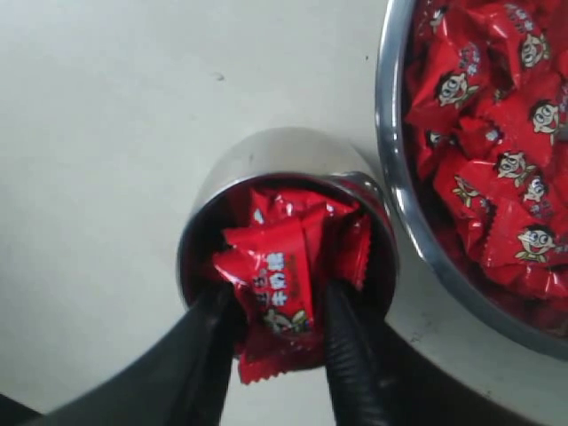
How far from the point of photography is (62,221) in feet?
0.718

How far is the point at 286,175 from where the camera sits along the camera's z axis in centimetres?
12.3

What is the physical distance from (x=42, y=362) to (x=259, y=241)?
0.644 ft

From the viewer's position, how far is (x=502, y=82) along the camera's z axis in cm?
16.7

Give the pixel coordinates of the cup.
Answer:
[266,146]

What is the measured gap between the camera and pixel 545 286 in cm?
18.8

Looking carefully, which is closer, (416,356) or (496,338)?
(416,356)

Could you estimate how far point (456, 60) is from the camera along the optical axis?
6.09 inches

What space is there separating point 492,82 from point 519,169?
3.6 cm

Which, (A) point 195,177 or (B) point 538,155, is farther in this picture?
(A) point 195,177

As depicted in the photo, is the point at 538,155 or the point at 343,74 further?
the point at 343,74

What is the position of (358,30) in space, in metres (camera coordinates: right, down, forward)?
(0.032, -0.068, 0.183)

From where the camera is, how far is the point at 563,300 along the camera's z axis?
192mm

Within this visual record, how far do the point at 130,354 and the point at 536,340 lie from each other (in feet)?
0.649

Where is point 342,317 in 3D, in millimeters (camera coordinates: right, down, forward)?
(13, 27, 96)

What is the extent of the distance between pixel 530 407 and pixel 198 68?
0.243 m

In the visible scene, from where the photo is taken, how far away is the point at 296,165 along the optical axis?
129 mm

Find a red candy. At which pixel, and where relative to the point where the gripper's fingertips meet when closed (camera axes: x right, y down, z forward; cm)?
(277, 288), offset (-0.1, -0.6, -0.2)

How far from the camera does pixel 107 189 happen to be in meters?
0.212
